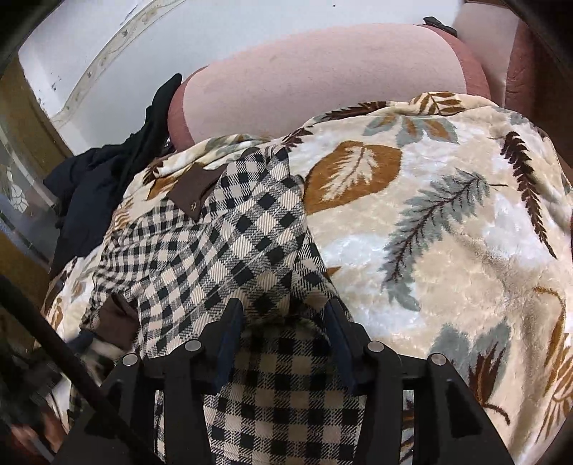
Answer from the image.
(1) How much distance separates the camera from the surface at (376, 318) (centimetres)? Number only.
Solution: 15.8
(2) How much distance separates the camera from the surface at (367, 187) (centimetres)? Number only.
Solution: 24.2
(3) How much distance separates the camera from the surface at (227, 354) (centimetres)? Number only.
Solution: 8.2
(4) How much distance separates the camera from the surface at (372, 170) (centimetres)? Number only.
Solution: 25.3
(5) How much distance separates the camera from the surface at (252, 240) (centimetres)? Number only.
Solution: 16.5
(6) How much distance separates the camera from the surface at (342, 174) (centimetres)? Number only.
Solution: 26.8
